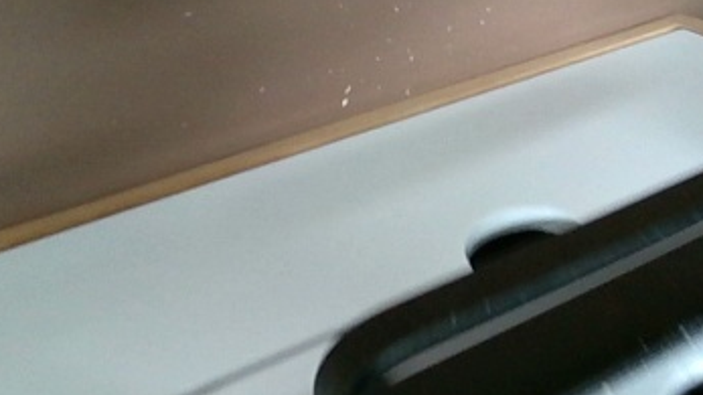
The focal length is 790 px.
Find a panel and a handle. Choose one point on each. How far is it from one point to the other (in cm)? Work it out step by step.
Panel: at (167, 306), depth ~ 24.4 cm
Handle: at (588, 306), depth ~ 20.7 cm
Gap in the image plane ~ 12.3 cm
Depth gap = 24.4 - 20.7 = 3.7 cm
Total distance = sqrt(gap in the image plane**2 + depth gap**2) = sqrt(12.3**2 + 3.7**2) = 12.8 cm
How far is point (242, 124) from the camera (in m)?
0.299
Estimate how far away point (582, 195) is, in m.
0.280
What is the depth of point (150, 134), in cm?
28.1
